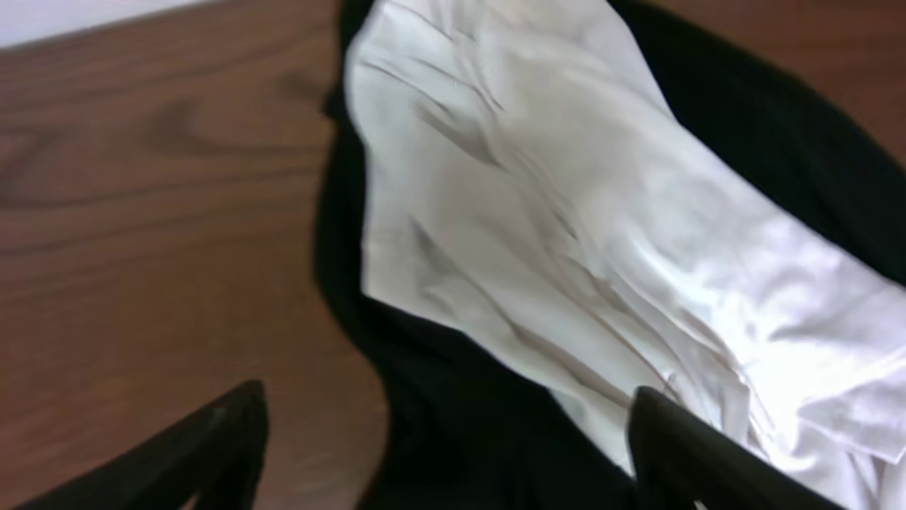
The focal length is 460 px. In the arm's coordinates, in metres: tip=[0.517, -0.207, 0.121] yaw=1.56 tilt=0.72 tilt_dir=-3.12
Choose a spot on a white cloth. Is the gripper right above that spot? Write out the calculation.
White cloth: pixel (571, 235)
Where the gripper would land: (455, 406)
Error right in the image ≈ 0.052 m
Error up in the image ≈ 0.074 m
Image right, in the arm's axes = (cos(yaw), sin(yaw)) = (cos(1.56), sin(1.56)) = (0.011, 1.000)
Image up, in the arm's axes = (-sin(yaw), cos(yaw)) = (-1.000, 0.011)
Move = error right × image right + error up × image up = 0.052 × (0.011, 1.000) + 0.074 × (-1.000, 0.011) = (-0.073, 0.053) m
New position = tip + move = (0.517, -0.207) + (-0.073, 0.053) = (0.444, -0.154) m
Distance to move = √((-0.073)² + 0.053²) = 0.090 m
Lined up (within 0.02 m)? 0.090 ≥ 0.02, so no
